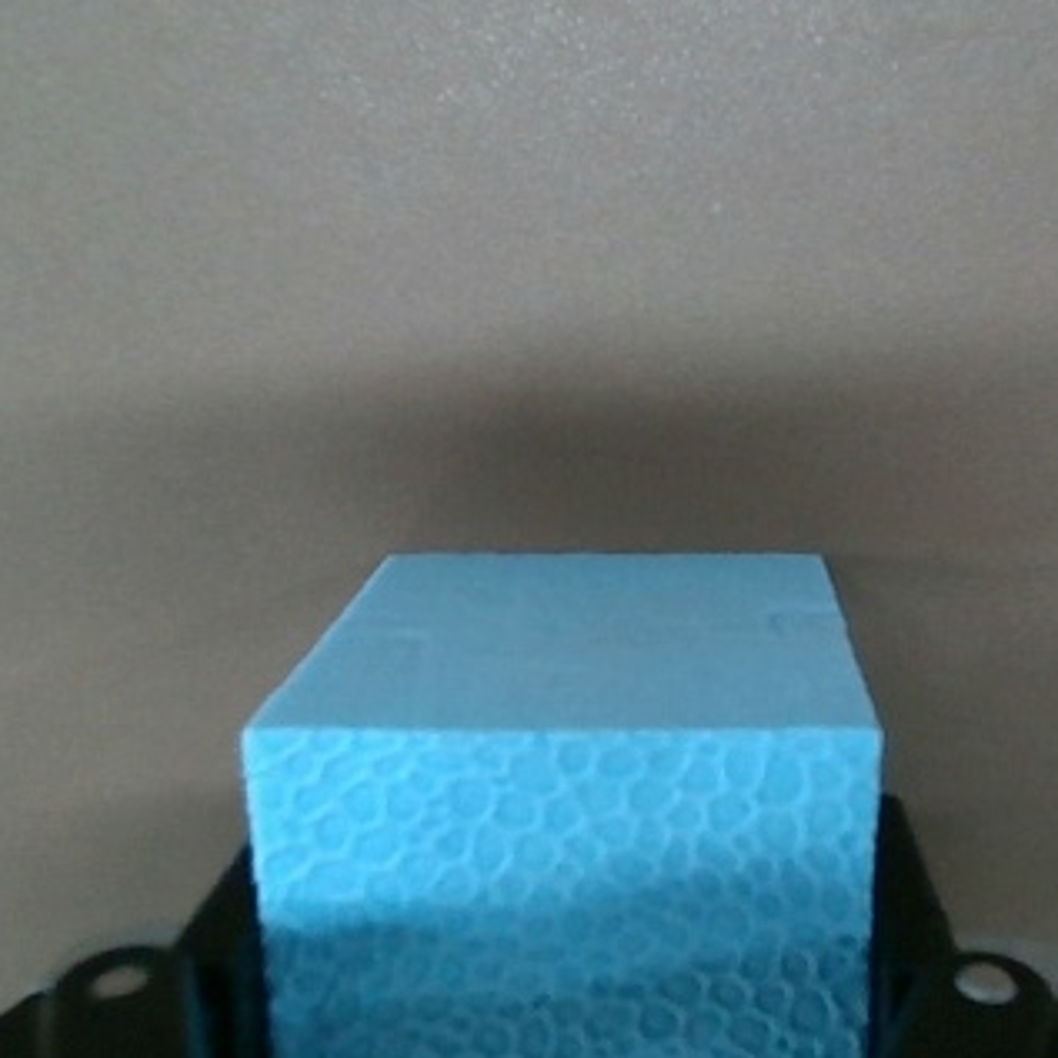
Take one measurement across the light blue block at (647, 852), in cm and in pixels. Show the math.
True span ≈ 5.8 cm
Opposite edges: (255, 852), (872, 852)
Span in the image = 872 − 255 = 617 px
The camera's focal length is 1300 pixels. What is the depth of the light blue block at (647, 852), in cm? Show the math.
Distance from the camera = focal length × true span / span in the image = 1300 × 5.8 / 617 = 12.2 cm
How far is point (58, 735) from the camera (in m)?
0.17
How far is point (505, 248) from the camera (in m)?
0.16
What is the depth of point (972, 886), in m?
0.17
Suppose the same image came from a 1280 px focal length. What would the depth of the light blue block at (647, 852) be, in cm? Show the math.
Distance from the camera = focal length × true span / span in the image = 1280 × 5.8 / 617 = 12.0 cm
